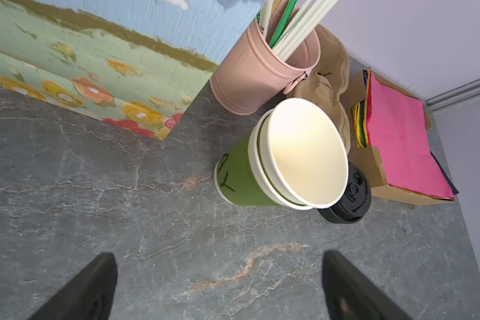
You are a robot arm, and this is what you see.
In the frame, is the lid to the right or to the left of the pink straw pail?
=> Right
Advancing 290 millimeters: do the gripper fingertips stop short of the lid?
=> No
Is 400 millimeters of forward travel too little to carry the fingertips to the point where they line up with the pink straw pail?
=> No
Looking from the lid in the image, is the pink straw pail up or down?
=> Up
